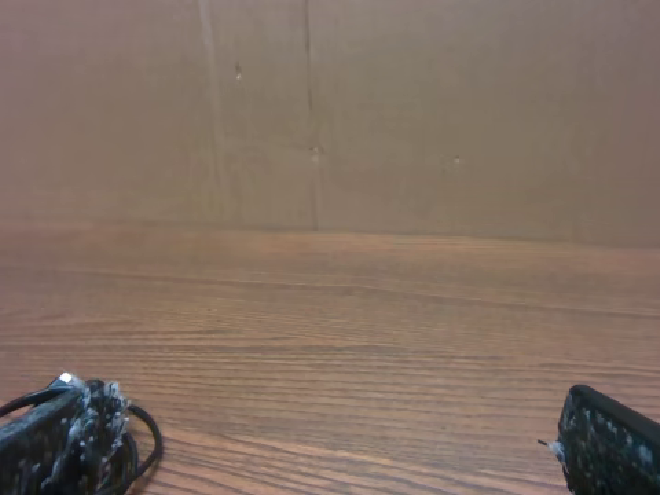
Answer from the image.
I need to know if the spot at (139,355) is closer than 30 cm to the camera. Return a boolean.
=> False
Estimate how far from the lens the spot at (530,139) is. Tell me briefly.
=> Estimated at 54.6 cm.
Guess how far the spot at (622,35) is from the lens. Answer in a sentence.
=> It's 47.9 cm away.
Tell me the distance from the camera to the spot at (417,235). Answer in a sentence.
=> I'd estimate 62.6 cm.
